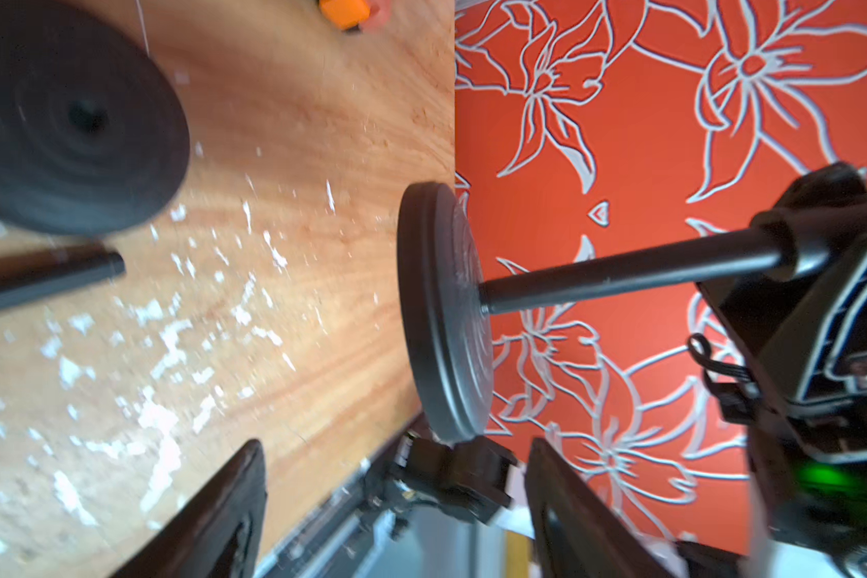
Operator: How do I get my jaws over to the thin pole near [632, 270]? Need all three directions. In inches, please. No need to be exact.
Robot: Right by 4 in, up by 1 in and forward by 2 in.
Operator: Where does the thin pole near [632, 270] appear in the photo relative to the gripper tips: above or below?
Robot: Above.
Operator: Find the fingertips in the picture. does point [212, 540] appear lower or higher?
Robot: Lower.
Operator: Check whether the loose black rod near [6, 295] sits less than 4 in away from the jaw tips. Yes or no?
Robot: No.
